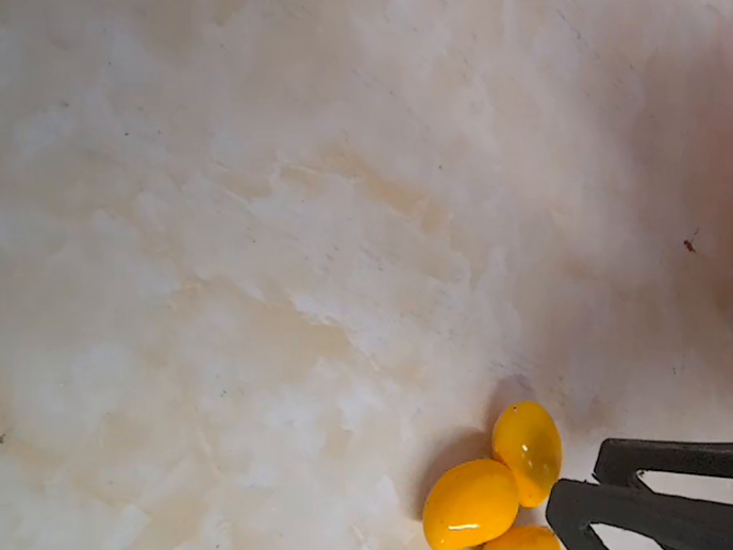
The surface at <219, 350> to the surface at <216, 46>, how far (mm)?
Roughly 76 millimeters.
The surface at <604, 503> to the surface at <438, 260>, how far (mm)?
Roughly 95 millimeters.
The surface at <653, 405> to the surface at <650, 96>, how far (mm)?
Roughly 133 millimeters.
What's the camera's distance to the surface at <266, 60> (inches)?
Roughly 9 inches.
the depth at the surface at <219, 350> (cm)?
Roughly 20 centimeters.
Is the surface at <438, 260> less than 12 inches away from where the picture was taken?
Yes.
